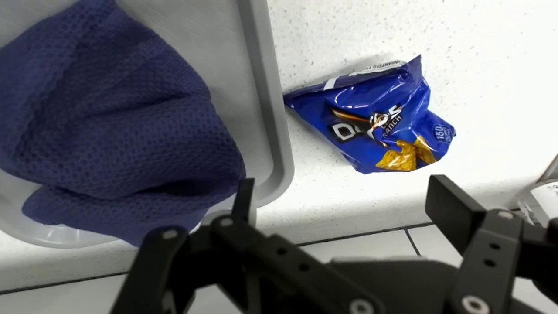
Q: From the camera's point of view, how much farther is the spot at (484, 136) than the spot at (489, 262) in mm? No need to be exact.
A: About 296 mm
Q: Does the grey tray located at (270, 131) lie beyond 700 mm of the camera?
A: No
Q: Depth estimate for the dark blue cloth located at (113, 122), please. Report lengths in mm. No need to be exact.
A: About 223 mm
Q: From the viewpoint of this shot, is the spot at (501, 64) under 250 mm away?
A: No
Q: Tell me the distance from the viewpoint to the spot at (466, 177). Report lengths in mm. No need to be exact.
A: About 430 mm
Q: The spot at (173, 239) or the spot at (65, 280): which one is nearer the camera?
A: The spot at (173, 239)
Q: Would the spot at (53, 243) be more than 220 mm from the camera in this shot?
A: Yes
